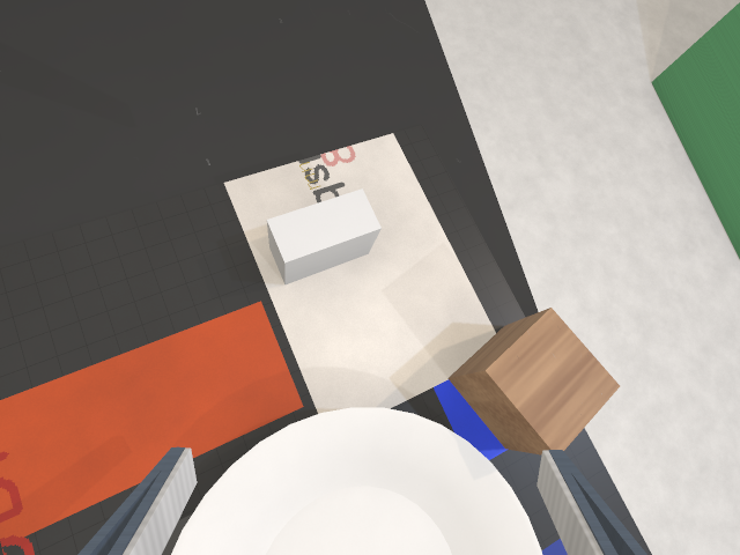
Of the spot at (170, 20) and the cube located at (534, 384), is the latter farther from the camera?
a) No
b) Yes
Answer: a) No
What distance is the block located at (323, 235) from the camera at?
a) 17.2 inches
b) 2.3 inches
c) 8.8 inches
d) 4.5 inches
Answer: c) 8.8 inches
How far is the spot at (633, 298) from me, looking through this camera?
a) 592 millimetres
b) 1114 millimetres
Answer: b) 1114 millimetres
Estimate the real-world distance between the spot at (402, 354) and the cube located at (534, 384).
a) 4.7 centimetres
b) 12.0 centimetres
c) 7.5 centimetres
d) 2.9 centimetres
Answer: c) 7.5 centimetres
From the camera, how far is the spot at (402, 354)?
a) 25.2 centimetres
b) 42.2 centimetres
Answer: a) 25.2 centimetres
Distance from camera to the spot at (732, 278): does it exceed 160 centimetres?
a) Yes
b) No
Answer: b) No
